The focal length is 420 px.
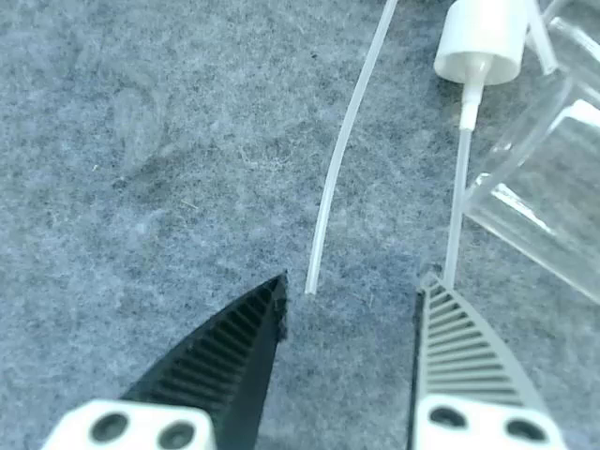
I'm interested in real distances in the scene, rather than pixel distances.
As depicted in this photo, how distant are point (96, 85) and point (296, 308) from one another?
4.87 inches

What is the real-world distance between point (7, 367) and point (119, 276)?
57 millimetres

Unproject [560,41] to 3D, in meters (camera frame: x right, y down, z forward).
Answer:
(0.096, -0.067, 0.156)

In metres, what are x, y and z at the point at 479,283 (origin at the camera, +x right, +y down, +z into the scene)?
(0.066, 0.022, 0.155)

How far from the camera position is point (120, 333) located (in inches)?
6.53

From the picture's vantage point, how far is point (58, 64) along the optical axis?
0.179 m

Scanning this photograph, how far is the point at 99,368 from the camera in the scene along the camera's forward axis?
0.544ft

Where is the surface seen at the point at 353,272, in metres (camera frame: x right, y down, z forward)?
(0.021, 0.019, 0.160)

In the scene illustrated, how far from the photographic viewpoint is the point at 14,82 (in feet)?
0.593

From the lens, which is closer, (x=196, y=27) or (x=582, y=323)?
(x=582, y=323)

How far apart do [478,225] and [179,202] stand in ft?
0.377

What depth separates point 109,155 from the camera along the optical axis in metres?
0.173

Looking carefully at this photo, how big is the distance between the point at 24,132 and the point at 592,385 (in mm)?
239

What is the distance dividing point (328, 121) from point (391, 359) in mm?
93

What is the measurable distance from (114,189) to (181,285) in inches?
1.87

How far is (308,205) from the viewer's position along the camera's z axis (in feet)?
0.537

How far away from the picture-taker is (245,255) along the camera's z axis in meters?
0.164

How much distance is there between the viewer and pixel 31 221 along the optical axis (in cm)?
17.4

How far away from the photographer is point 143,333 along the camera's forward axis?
0.542ft
